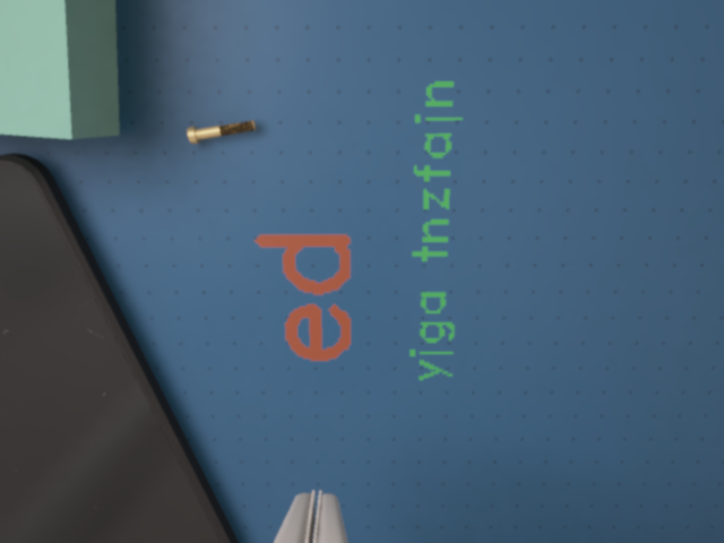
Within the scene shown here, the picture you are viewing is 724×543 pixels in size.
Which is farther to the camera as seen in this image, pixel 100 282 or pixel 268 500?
pixel 268 500

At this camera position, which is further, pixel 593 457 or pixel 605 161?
pixel 593 457

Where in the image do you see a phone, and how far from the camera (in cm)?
(82, 394), 17.4 cm

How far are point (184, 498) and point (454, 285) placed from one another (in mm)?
105

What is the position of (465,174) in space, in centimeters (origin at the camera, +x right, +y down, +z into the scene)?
(2.9, -2.7, 16.6)

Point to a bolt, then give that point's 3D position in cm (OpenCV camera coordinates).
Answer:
(218, 130), at (-3.8, -3.8, 15.9)

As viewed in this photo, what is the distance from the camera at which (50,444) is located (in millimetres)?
178

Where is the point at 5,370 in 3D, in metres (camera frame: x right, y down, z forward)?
(-0.104, 0.029, 0.172)

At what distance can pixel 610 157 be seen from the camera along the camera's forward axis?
0.17 m

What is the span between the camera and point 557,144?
0.16m

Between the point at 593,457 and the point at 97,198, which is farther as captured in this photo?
the point at 593,457

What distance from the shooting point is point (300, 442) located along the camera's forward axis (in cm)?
18.7

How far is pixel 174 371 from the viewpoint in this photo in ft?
0.59

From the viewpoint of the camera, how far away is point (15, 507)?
0.603 feet

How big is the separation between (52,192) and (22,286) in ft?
0.09

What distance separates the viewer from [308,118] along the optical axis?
6.38 inches

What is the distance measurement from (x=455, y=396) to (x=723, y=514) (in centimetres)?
9.9

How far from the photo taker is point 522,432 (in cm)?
18.6

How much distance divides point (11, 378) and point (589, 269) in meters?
0.17
